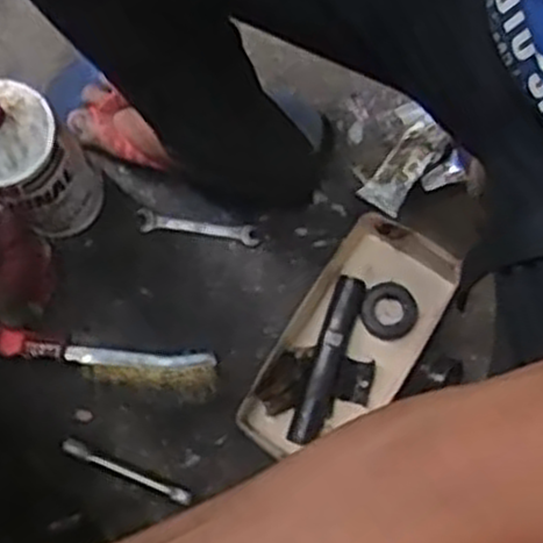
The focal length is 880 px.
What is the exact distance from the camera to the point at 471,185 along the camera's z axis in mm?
810

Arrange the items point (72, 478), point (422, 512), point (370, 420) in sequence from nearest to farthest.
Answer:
point (422, 512), point (370, 420), point (72, 478)

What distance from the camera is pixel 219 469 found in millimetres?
800

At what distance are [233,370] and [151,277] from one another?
118 mm

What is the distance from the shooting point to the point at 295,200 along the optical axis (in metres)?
0.846

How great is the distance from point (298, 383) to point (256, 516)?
16.78 inches

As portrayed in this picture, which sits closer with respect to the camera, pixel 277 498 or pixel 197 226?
pixel 277 498

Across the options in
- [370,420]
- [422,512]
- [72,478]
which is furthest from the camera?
[72,478]

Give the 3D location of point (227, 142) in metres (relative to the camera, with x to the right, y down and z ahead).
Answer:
(-0.037, -0.107, 0.730)

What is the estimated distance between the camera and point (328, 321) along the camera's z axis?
0.796 metres

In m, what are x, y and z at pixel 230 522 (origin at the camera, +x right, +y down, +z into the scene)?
(-0.017, 0.104, 0.368)

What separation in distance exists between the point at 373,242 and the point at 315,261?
0.058 m

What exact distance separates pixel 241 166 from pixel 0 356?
0.940ft

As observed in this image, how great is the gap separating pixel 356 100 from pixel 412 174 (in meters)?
0.088

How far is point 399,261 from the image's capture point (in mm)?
816

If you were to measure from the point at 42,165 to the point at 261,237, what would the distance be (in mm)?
232

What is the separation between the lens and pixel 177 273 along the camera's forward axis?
32.94 inches

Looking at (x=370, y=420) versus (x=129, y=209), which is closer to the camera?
(x=370, y=420)

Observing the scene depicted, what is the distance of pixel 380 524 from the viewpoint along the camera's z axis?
1.116 feet

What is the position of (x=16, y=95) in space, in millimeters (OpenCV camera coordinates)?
(-197, -136, 688)

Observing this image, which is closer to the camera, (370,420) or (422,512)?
(422,512)

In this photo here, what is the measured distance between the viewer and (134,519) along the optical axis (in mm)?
797

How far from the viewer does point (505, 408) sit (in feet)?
1.122
